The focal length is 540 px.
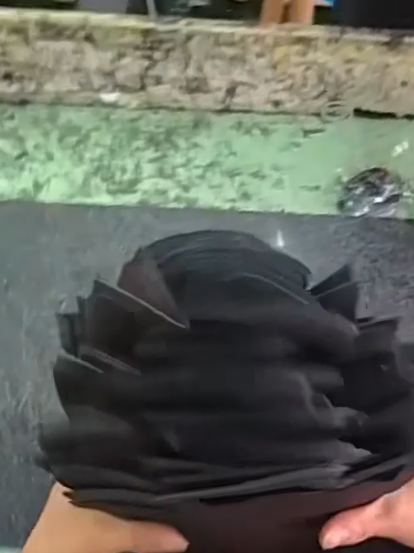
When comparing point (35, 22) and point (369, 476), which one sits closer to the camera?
point (369, 476)

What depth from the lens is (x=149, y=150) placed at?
2.155 ft

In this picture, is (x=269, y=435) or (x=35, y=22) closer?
(x=269, y=435)

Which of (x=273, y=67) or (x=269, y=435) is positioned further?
(x=273, y=67)

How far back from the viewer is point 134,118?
69.0 centimetres

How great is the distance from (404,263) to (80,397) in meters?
0.357

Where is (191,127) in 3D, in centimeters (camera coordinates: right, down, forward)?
(-1.9, -16.3, 67.6)

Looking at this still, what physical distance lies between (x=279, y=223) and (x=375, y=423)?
0.298 metres

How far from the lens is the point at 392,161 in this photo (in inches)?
25.25

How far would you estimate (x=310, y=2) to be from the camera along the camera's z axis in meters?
1.358

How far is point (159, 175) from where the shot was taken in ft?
2.097

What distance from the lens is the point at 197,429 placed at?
0.869ft

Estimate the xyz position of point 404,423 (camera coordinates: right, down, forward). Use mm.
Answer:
(107, 81, 283)

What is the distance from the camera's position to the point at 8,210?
1.879 feet

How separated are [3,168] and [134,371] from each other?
1.404 ft

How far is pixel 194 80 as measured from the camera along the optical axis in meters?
0.661

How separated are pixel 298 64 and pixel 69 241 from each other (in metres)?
0.308

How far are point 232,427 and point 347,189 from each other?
0.403m

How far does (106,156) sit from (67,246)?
15.1 cm

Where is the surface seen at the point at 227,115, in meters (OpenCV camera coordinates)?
(0.024, -0.179, 0.690)

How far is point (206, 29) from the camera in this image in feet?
1.989
